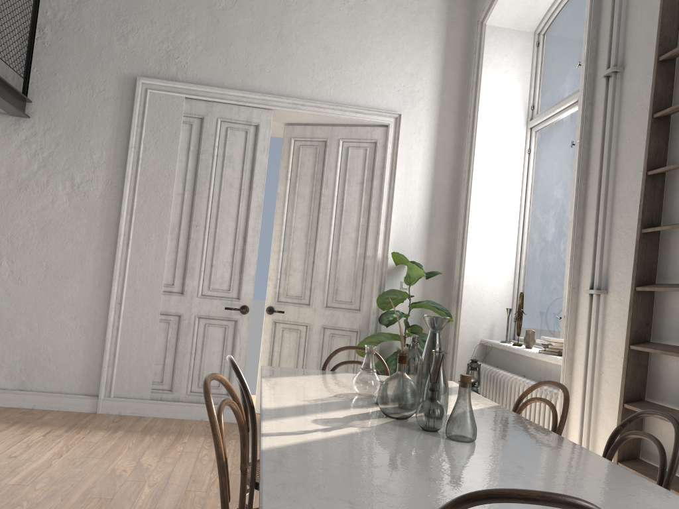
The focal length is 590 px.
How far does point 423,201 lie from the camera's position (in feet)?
18.0

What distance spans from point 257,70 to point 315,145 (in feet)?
2.85

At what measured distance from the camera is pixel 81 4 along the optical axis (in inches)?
203

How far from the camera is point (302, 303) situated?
18.3 feet

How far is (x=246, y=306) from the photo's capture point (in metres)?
5.24

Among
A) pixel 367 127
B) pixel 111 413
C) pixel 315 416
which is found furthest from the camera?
pixel 367 127

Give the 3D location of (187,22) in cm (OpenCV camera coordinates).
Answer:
(-136, -213, 527)

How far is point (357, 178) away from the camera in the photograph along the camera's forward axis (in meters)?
5.54

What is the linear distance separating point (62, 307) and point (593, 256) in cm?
420

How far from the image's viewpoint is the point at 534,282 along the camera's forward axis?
490 centimetres

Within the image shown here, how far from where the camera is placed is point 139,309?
511 cm

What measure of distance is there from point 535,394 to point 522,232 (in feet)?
5.86

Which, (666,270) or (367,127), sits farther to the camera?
(367,127)

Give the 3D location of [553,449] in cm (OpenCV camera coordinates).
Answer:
(71, 63, 194)

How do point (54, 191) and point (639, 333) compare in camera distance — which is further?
point (54, 191)

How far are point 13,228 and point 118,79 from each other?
157 centimetres

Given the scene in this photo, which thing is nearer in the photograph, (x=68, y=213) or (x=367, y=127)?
(x=68, y=213)

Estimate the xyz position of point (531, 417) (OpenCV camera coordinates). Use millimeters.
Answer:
(1245, 1023, 3814)

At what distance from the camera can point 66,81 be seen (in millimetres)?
5107

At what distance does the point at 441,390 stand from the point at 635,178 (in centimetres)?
149

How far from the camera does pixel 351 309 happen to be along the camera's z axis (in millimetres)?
5449

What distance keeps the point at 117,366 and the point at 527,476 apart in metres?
4.25

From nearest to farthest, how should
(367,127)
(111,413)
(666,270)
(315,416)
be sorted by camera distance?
1. (315,416)
2. (666,270)
3. (111,413)
4. (367,127)
